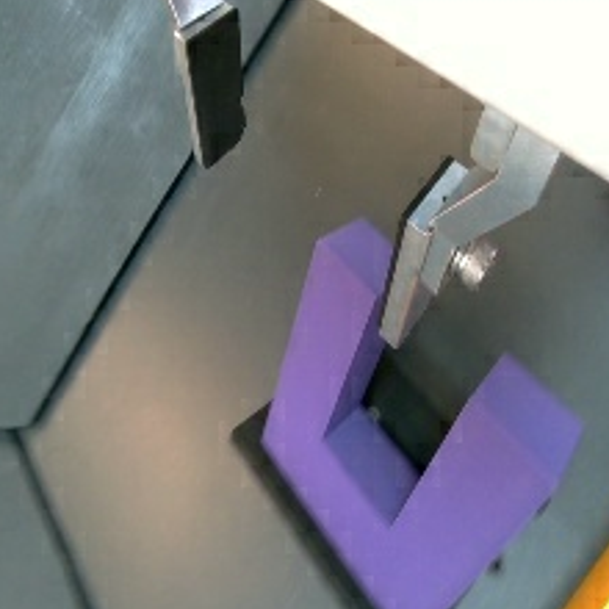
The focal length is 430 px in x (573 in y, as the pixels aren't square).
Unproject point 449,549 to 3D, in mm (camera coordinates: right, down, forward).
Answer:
(54, 68, 162)

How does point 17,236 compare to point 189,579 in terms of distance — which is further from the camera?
point 17,236

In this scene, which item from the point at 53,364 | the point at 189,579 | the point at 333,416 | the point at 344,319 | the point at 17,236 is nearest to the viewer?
the point at 344,319

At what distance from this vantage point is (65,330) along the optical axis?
31.4cm

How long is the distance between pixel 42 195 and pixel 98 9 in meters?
0.103

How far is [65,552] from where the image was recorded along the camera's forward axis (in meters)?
0.298

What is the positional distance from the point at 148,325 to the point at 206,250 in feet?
0.197

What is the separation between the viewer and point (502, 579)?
0.210 metres

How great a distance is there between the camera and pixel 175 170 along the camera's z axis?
0.314m

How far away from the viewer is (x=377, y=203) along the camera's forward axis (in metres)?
0.267

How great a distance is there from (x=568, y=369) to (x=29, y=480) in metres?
0.361

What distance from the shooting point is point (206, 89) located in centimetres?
14.0

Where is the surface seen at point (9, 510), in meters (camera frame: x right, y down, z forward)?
(-0.215, 0.113, 0.299)

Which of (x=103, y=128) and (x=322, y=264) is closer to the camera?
(x=322, y=264)

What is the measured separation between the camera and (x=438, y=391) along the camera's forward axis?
0.190m

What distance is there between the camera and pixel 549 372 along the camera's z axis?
0.723 ft

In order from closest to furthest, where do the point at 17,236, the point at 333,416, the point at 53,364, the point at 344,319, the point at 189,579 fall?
the point at 344,319, the point at 333,416, the point at 189,579, the point at 17,236, the point at 53,364

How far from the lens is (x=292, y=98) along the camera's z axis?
0.302 metres

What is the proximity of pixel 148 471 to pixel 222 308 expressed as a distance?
9.8 centimetres

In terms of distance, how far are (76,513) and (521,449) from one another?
296mm

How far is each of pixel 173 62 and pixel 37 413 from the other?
0.231 metres

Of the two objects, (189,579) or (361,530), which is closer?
(361,530)

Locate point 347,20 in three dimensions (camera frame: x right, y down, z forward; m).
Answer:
(0.029, -0.146, 0.299)
